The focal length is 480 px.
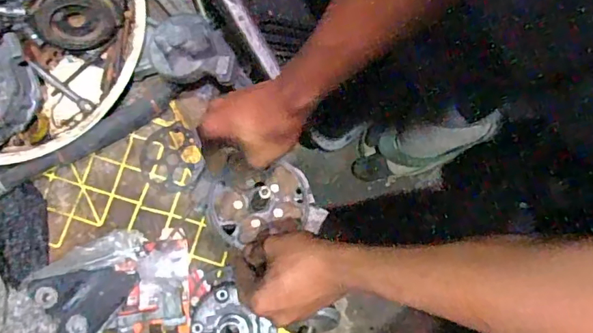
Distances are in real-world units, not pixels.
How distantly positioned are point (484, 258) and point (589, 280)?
61 mm

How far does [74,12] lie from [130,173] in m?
0.219

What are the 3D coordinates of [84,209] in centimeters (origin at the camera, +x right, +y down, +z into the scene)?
(-28.4, 5.7, 62.9)

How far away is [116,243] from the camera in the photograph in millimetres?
604

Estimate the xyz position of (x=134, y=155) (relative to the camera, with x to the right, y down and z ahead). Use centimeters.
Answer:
(-22.0, -1.5, 64.2)

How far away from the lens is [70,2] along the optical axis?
576 millimetres

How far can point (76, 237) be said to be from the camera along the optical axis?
24.48 inches

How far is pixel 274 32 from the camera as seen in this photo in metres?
0.612

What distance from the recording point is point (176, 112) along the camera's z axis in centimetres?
65.6

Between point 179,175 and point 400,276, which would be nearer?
point 400,276

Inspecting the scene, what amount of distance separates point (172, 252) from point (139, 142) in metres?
0.156

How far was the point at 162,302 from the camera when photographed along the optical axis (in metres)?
0.590

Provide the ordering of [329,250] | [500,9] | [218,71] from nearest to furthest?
1. [500,9]
2. [329,250]
3. [218,71]

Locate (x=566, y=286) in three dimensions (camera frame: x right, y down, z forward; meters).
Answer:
(0.161, 0.072, 0.303)

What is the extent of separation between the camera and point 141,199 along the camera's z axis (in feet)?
2.083

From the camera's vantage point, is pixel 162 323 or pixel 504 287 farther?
pixel 162 323

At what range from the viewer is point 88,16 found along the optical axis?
0.612m

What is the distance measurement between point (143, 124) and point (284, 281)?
34.1cm

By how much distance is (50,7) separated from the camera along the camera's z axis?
56.9cm

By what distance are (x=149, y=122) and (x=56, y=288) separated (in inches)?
9.58

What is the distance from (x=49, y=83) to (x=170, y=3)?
0.657 ft

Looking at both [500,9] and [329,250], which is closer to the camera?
[500,9]

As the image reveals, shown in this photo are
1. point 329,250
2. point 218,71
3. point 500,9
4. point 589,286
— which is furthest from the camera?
point 218,71
